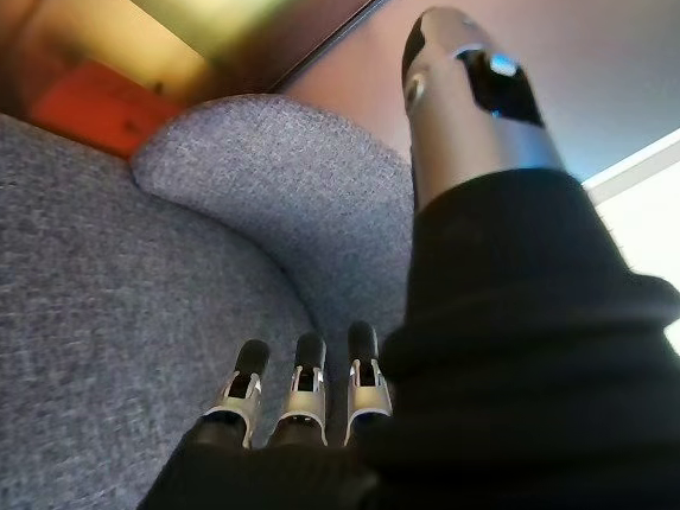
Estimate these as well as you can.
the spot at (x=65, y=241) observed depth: 38.8 cm
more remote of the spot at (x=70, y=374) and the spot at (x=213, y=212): the spot at (x=213, y=212)
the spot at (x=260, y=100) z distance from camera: 55.5 cm
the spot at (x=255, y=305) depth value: 61.6 cm
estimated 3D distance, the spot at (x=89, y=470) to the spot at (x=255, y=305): 33.3 cm
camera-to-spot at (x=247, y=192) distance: 63.5 cm
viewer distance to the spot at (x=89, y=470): 30.4 cm
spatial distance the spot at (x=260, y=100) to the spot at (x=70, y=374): 43.0 cm
